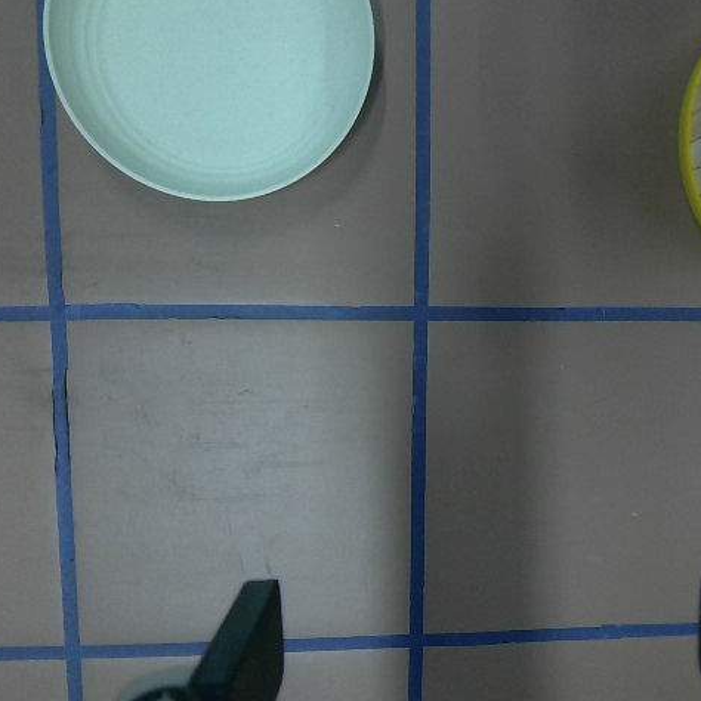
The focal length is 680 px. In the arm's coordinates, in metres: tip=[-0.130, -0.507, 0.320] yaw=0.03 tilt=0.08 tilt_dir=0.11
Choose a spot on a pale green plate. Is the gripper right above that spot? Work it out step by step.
Pale green plate: at (216, 95)
Where the gripper would land: (412, 385)
Offset right in the picture ~ -0.124 m
Offset up in the picture ~ 0.195 m
Picture right, in the arm's axes = (cos(yaw), sin(yaw)) = (cos(0.03), sin(0.03)) = (1.000, 0.030)
Picture up, in the arm's axes = (-sin(yaw), cos(yaw)) = (-0.030, 1.000)
Move = offset right * picture right + offset up * picture up = -0.124 * (1.000, 0.030) + 0.195 * (-0.030, 1.000) = (-0.130, 0.191) m
New position = tip + move = (-0.130, -0.507) + (-0.130, 0.191) = (-0.260, -0.316) m
Length of the move = sqrt((-0.130)**2 + 0.191**2) = 0.231 m
Lined up (within 0.02 m)? 0.231 >= 0.02, so no
